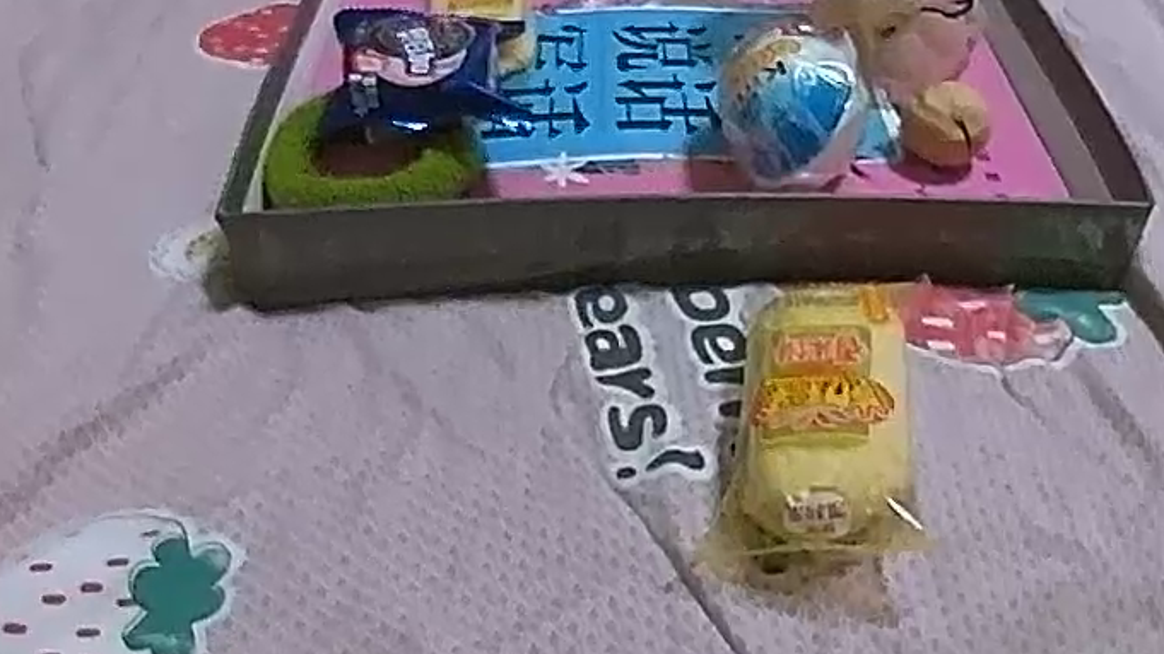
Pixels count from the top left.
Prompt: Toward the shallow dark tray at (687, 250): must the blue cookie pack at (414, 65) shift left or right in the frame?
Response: right

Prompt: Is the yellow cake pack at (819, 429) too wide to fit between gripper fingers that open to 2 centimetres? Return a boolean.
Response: true

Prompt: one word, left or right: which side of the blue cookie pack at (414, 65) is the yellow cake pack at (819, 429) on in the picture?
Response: right

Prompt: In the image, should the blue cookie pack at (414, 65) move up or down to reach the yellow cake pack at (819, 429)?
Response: down

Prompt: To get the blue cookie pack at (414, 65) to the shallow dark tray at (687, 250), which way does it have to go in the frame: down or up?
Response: down

